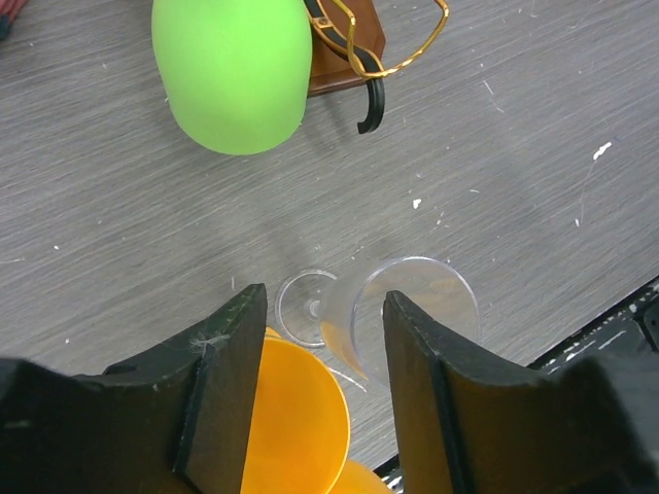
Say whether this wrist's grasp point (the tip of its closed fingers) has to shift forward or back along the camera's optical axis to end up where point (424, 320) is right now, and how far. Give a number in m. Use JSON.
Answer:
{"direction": "back", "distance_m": 0.041}

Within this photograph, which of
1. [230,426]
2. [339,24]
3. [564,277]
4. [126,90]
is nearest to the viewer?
[230,426]

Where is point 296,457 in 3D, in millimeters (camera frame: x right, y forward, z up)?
(-18, 207, -108)

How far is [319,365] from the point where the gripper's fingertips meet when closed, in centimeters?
5.2

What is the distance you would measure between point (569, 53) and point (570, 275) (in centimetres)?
25.0

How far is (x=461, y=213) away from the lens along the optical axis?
1.296 ft

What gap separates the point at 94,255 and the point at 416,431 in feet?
1.011

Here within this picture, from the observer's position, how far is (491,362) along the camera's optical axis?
0.080 meters

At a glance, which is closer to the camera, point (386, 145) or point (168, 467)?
point (168, 467)

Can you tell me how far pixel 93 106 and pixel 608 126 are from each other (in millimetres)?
521

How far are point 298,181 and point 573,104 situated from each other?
0.323 meters

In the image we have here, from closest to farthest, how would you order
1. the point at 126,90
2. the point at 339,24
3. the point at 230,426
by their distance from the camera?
1. the point at 230,426
2. the point at 126,90
3. the point at 339,24

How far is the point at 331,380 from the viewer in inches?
7.36

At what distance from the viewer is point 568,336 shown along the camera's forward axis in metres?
0.408

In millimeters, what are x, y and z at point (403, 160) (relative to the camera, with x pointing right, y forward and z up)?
(70, 387, 85)

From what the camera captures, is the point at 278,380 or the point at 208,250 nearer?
the point at 278,380

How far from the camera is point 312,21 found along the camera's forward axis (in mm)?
344

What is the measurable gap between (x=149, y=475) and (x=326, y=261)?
30.1 cm

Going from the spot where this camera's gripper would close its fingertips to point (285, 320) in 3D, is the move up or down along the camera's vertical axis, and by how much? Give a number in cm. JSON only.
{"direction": "down", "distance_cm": 4.5}

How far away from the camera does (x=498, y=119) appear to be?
0.416 metres

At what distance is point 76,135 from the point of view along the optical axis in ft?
1.063

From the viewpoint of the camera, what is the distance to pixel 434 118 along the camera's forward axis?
1.310ft

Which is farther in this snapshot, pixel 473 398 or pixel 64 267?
pixel 64 267

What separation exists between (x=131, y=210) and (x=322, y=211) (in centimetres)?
16.0

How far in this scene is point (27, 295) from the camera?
30.4 cm

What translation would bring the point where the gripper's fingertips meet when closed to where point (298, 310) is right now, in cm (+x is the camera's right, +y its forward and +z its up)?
(-2.5, 20.0, -3.6)

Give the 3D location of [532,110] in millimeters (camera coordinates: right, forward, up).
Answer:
(217, 427, 147)
